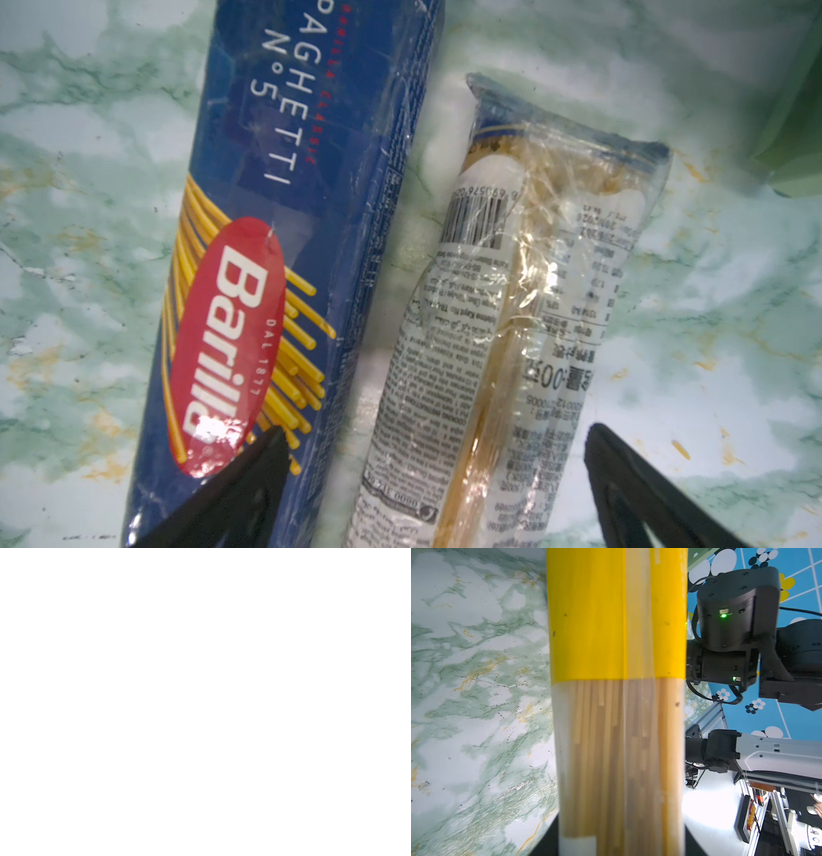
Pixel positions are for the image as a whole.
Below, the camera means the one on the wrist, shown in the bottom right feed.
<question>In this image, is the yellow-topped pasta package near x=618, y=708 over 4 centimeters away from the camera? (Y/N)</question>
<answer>Y</answer>
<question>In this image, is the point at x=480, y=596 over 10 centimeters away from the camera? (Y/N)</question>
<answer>Y</answer>
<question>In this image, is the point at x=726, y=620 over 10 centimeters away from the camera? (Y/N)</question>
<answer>Y</answer>
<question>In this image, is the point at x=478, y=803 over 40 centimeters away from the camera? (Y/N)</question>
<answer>N</answer>
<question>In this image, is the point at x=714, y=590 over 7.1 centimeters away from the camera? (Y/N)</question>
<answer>Y</answer>
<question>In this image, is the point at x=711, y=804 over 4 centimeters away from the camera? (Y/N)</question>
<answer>Y</answer>
